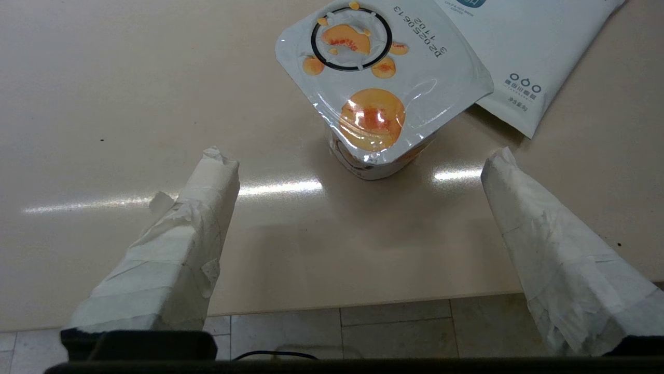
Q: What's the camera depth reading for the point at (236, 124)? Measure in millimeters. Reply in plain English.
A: The estimated depth of the point at (236, 124) from the camera is 184 mm.
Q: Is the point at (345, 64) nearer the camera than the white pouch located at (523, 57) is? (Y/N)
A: Y.
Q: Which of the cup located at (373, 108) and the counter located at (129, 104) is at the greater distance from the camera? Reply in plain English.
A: Of the cup located at (373, 108) and the counter located at (129, 104), the camera is farther from the counter.
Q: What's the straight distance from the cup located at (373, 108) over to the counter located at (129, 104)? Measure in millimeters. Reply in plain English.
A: The counter located at (129, 104) lies at a distance from the cup located at (373, 108) of about 153 mm.
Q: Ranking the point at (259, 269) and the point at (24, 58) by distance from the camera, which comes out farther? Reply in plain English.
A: For the point at (259, 269) versus the point at (24, 58), the deeper object is the point at (24, 58).
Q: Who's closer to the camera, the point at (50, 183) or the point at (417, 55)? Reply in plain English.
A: Looking at the point at (50, 183) and the point at (417, 55), the camera sits closer to the point at (417, 55).
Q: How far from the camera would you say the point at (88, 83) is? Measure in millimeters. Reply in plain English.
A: The point at (88, 83) has a depth from the camera of 197 mm.
